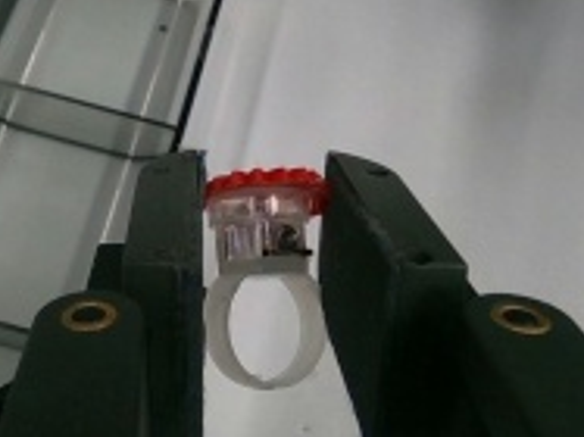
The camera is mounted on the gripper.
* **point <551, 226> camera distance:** 0.223 m
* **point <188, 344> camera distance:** 0.077 m
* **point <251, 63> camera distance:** 0.217 m
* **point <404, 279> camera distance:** 0.076 m
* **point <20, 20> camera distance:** 0.200 m
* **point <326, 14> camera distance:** 0.231 m
